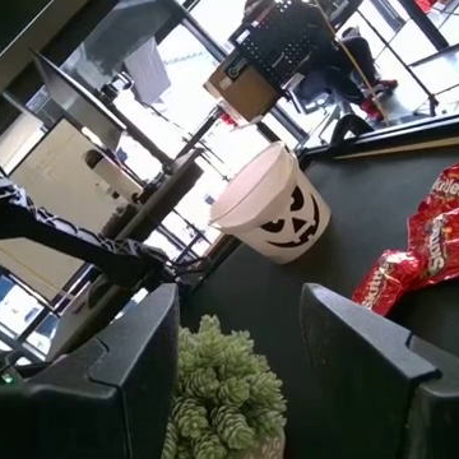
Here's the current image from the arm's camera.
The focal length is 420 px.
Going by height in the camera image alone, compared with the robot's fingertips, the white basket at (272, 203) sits higher.
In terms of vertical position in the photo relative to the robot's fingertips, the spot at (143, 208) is further up.
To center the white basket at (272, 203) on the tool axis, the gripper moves 71 millimeters to the right and 94 millimeters down.
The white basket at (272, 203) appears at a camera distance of 515 millimeters.
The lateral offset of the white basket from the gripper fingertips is 71 millimeters to the right.
